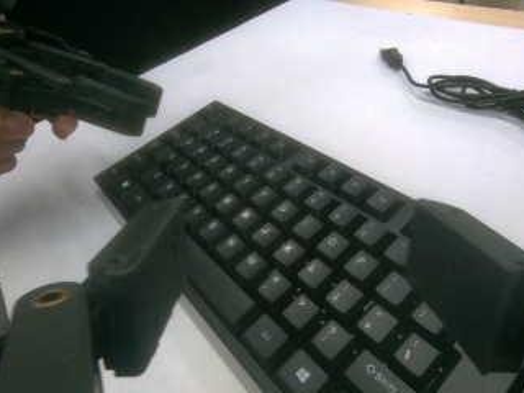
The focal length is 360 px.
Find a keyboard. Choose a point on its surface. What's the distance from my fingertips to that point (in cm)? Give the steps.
Where the fingertips would meet: at (293, 217), depth ≈ 11.2 cm
Keyboard: at (302, 297), depth ≈ 17.1 cm
Ahead = object depth - fingertip depth = 17.1 - 11.2 = 5.9 cm
Right of the fingertips ≈ 0.9 cm
Down from the fingertips ≈ 4.2 cm
Total distance = sqrt(ahead^2 + right^2 + down^2) = sqrt(5.9^2 + 0.9^2 + 4.2^2) = 7.3 cm
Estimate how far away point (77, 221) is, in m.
0.27
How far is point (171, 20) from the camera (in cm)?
51.4
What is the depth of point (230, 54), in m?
0.44
